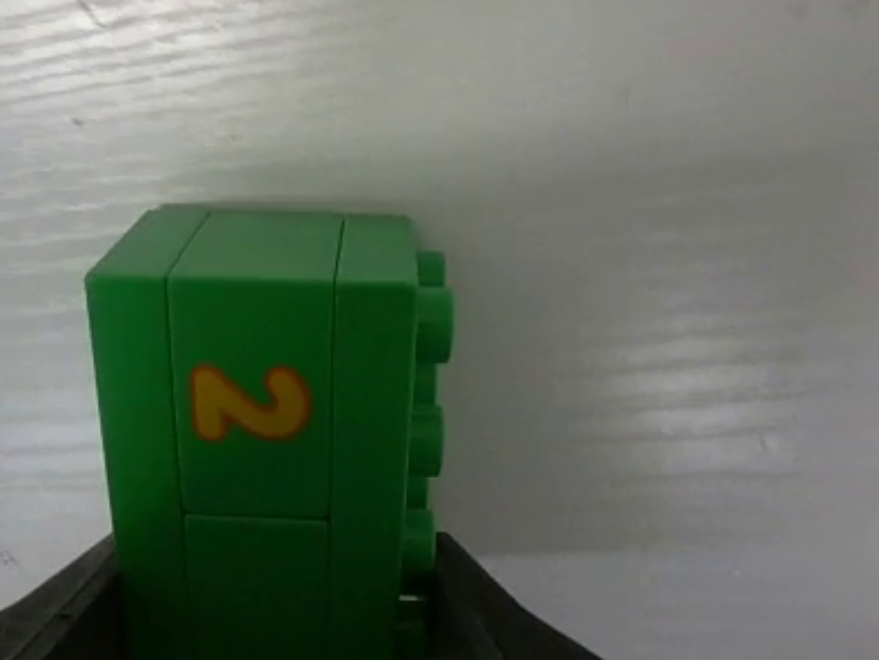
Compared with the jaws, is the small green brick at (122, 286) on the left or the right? left
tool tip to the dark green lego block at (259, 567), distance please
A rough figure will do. 3 centimeters
